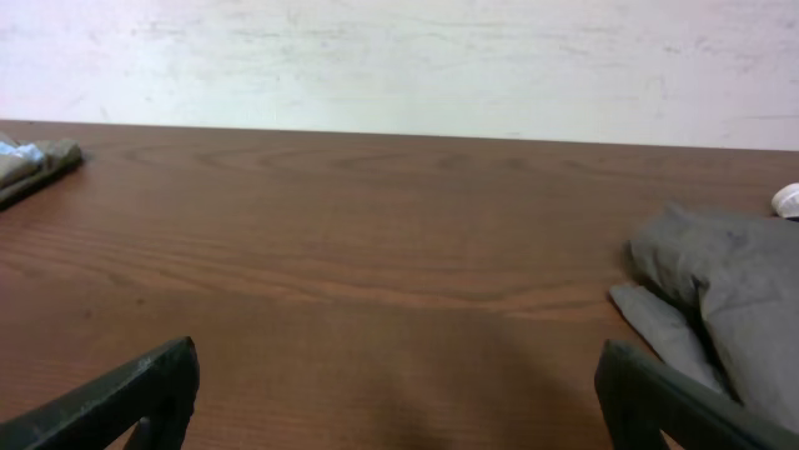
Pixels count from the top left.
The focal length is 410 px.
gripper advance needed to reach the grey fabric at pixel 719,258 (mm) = 175
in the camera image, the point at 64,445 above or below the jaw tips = below
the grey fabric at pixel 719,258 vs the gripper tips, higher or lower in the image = higher
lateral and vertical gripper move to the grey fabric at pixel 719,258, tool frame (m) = right 0.225; down 0.067
